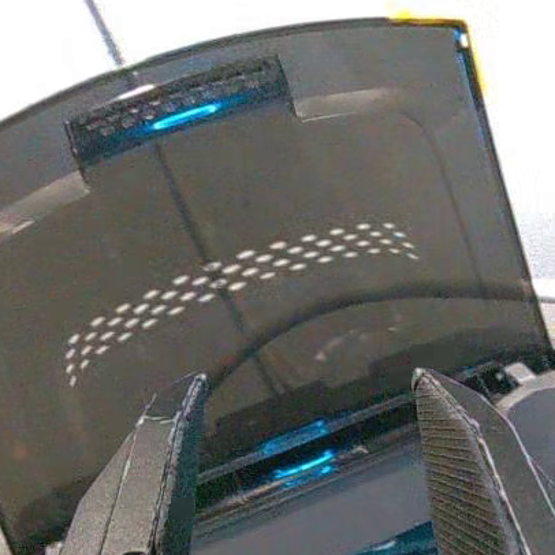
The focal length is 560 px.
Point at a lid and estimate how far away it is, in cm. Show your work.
Pixel: (268, 212)
Edge pixels: (138, 66), (291, 428)
Span in pixels = sqrt((291 - 138)**2 + (428 - 66)**2) = 393 px
Actual span ~ 26.4 cm
Distance = focal length * actual span / span in pixels = 560 * 26.4 / 393 = 37.6 cm
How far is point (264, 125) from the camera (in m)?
0.36
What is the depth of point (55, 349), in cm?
36.9
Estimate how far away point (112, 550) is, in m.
0.07
